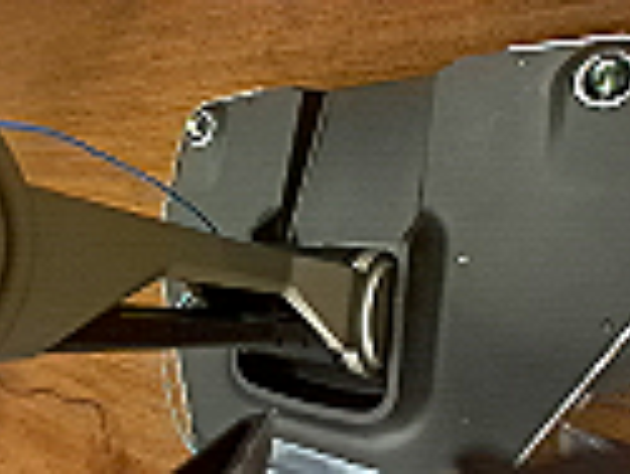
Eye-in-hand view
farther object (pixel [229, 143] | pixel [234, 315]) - pixel [229, 143]
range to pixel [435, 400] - 433 mm
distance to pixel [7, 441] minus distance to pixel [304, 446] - 793 mm
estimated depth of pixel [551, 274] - 409 mm
